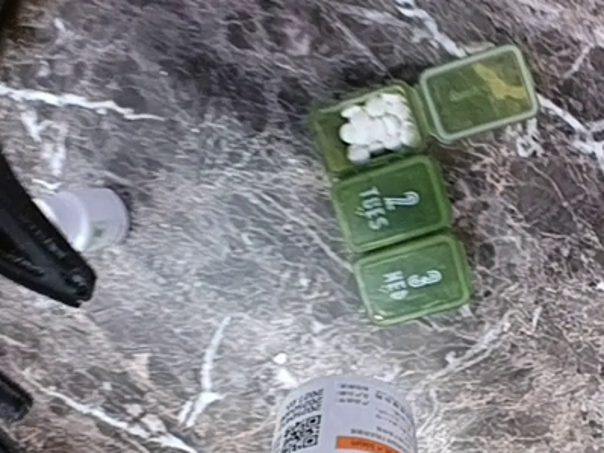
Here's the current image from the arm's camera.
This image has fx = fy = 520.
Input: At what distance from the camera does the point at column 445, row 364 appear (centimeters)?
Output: 21.4 centimeters
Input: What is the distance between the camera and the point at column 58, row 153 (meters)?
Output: 0.255 meters
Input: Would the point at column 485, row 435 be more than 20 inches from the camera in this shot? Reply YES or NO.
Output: NO
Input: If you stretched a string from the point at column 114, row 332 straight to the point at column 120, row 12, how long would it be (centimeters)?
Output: 16.3 centimeters
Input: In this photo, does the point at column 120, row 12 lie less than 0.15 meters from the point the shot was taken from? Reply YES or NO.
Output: NO
